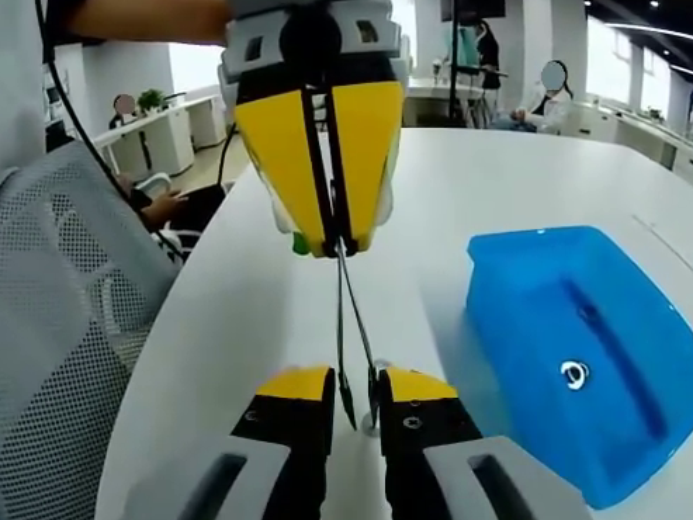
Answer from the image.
Of the two, the point at (169, 48) and the point at (263, 219), the one nearest the camera is the point at (263, 219).
The point at (550, 182) lies at roughly three hundred sixty-five millimetres from the camera.
In this image, the depth of the point at (153, 135) is roughly two thousand five hundred seventy-four millimetres.
In the depth comparison of the point at (543, 38) and the point at (419, 426), the closer one is the point at (419, 426).
The point at (321, 239) has a depth from the camera of seventy-one millimetres.
Measured point to point, the point at (550, 182) and the point at (321, 239) are four hundred forty-six millimetres apart.
The distance of the point at (263, 219) from the point at (169, 48) is about five thousand millimetres.
A string stretched from the point at (153, 135) to the point at (419, 426) would measure three thousand five hundred eighty-six millimetres.
